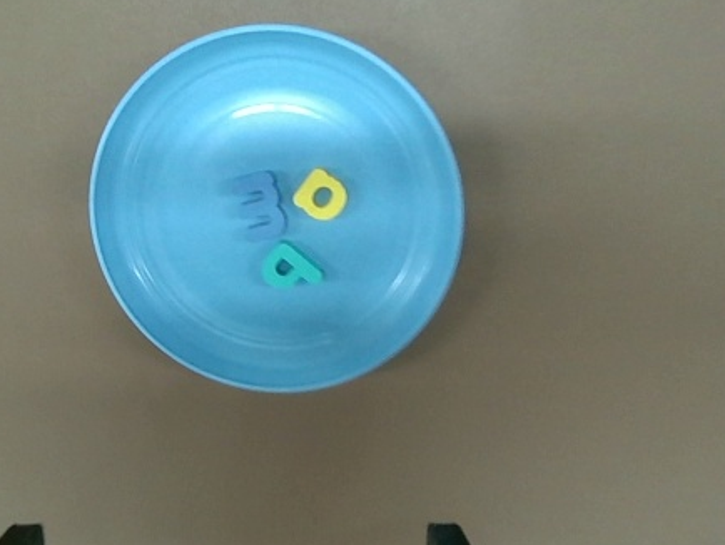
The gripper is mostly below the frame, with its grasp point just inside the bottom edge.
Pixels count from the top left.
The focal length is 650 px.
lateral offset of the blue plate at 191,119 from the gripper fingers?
Best guess: 0.036 metres to the left.

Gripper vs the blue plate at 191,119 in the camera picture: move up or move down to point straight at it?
Needs to go up.

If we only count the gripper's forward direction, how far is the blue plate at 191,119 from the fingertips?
It's 0.191 metres.

